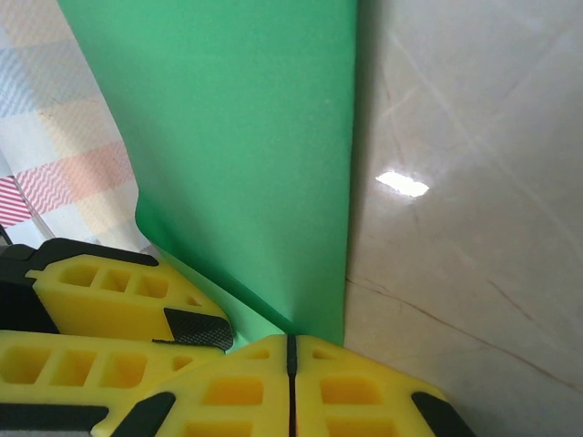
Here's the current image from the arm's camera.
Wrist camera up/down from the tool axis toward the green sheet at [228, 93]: up
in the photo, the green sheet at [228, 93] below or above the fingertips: above
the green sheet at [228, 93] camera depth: 65 mm
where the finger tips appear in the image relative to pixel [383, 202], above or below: below
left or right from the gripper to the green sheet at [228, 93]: left
